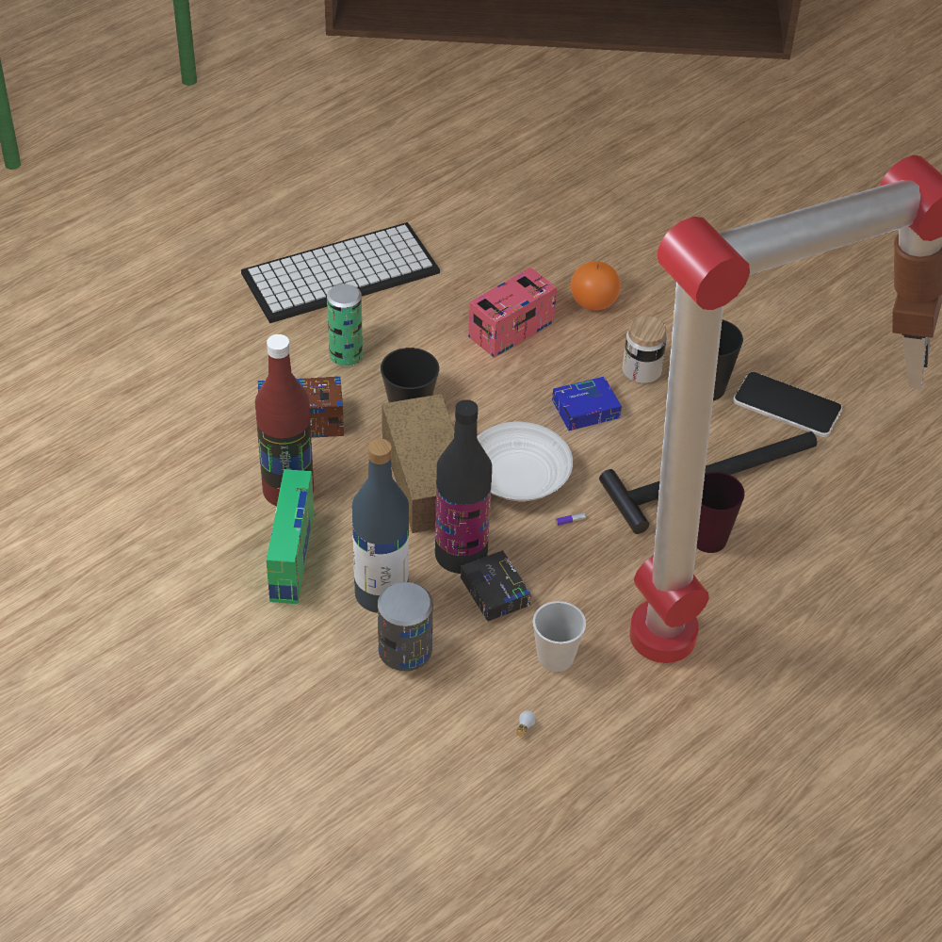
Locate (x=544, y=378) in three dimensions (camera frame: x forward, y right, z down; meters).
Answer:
(2.854, 0.116, -0.146)

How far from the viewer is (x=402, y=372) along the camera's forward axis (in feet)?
9.186

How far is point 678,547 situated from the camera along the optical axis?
7.628 feet

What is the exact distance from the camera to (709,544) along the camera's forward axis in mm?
2605

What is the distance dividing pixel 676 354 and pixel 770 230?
177mm

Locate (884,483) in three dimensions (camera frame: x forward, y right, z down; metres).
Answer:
(2.724, 0.621, 0.019)

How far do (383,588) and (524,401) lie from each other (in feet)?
1.537

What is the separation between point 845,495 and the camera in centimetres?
270.6

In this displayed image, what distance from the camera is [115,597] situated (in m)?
2.539

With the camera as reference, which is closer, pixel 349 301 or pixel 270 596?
pixel 270 596

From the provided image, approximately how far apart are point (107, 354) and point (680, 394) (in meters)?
1.114

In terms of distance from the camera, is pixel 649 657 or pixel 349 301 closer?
pixel 649 657

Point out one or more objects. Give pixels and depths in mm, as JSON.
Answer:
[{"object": "bottle", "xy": [380, 529], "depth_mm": 2400}, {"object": "can", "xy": [345, 325], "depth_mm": 2788}]

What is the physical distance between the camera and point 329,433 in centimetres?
275.0

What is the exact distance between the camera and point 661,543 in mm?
2333

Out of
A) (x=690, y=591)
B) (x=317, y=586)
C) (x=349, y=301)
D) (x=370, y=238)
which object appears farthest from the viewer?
(x=370, y=238)

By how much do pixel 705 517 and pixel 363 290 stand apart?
739 mm

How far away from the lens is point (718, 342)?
81.18 inches
